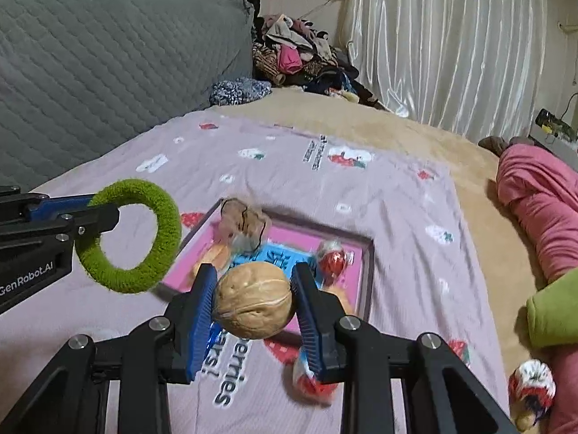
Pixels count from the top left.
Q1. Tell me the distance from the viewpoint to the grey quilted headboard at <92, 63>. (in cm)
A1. In this image, the depth of the grey quilted headboard at <92, 63> is roughly 65.2 centimeters.

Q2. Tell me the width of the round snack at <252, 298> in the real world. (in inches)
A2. In reality, the round snack at <252, 298> is 1.2 inches wide.

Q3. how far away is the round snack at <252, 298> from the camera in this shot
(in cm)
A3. The round snack at <252, 298> sits 9.7 centimeters from the camera.

